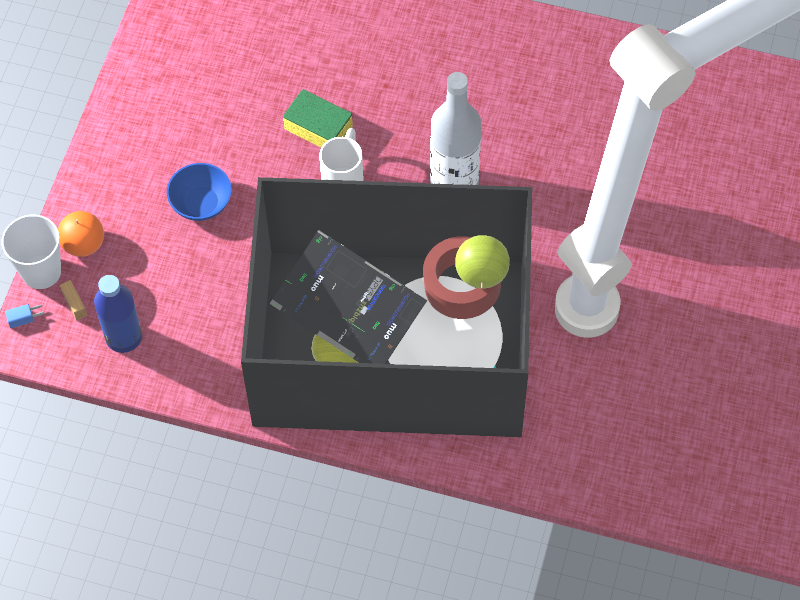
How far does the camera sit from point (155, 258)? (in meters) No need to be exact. Somewhere near 3.2 m.
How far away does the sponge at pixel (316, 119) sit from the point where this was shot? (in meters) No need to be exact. Approximately 3.3 m.
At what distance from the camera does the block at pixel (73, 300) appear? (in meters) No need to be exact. Close to 3.1 m.
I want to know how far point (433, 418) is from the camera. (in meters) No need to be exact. It's about 3.0 m away.
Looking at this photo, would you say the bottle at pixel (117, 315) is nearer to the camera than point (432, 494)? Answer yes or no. yes
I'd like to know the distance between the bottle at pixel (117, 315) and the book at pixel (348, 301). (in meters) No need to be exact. Approximately 0.3 m.
